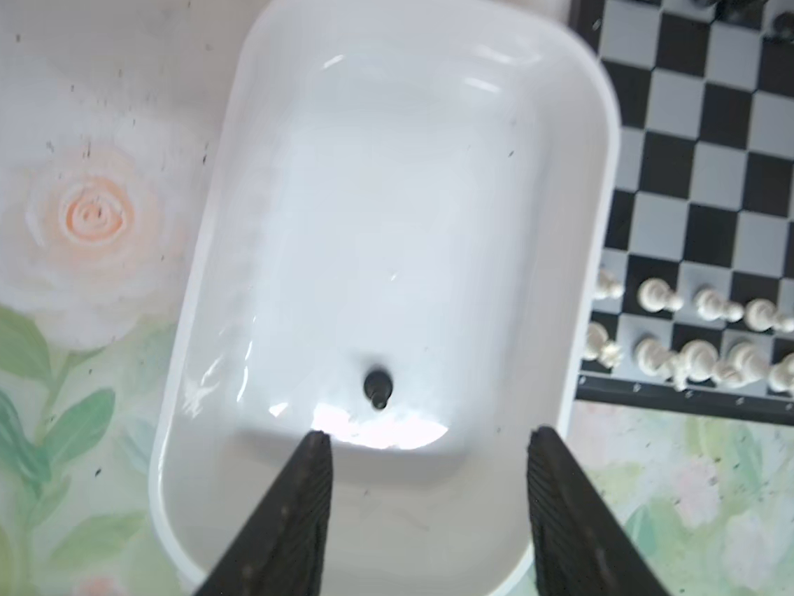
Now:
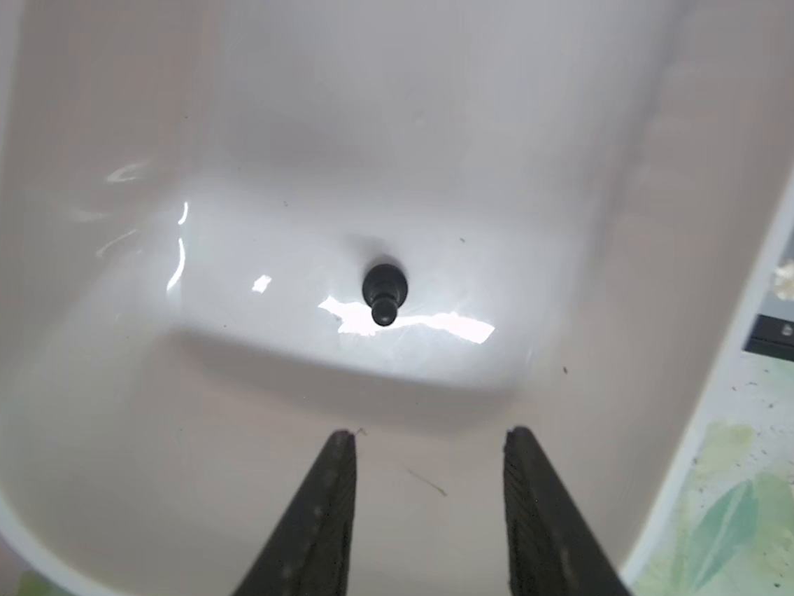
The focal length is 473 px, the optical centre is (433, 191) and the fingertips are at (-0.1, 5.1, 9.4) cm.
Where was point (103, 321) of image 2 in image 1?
[204, 424]
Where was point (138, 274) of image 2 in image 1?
[222, 391]
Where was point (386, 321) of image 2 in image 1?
[380, 409]
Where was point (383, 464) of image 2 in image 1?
[383, 512]
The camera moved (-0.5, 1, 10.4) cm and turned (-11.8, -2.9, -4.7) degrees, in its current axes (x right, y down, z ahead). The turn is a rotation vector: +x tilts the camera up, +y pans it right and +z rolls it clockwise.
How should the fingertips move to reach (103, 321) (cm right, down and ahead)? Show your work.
Match in image 1: (204, 424)
Lens distortion: small
With the camera's turn undone = (204, 424) rotated by (11.8, 2.9, 4.7) degrees = (235, 293)
Parallax in x = 235 - 103 = 132 px
Pixels from centre = 235 - 433 = -198 px
Depth = (focal length * move right - pixels from centre * move ahead) / parallax = (473 * (-0.5) - (-198) * 10.4) / 132 = (-236.5 - (-2059.2)) / 132 = 1822.7 / 132 = 13.8 cm
Right of the camera ≈ -9.6 cm
Down from the camera ≈ 3.6 cm
From the fingertips = (right, down, depth) - fingertips = (-9.6, 3.6, 13.8) - (-0.1, 5.1, 9.4) = (-9.5, -1.5, 4.4) cm
Is that point where the fingertips would close? no
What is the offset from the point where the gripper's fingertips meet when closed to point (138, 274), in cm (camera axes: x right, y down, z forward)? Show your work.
Match in image 1: (222, 391)
Lens distortion: small
With the camera's turn undone = (222, 391) rotated by (11.8, 2.9, 4.7) degrees = (251, 266)
Parallax in x = 251 - 138 = 113 px
Pixels from centre = 251 - 433 = -182 px
Depth = (focal length * move right - pixels from centre * move ahead) / parallax = (473 * (-0.5) - (-182) * 10.4) / 113 = (-236.5 - (-1892.8)) / 113 = 1656.3 / 113 = 14.7 cm
Right of the camera ≈ -9.2 cm
Down from the camera ≈ 2.4 cm
From the fingertips = (right, down, depth) - fingertips = (-9.2, 2.4, 14.7) - (-0.1, 5.1, 9.4) = (-9.1, -2.7, 5.3) cm
Is that point where the fingertips would close? no
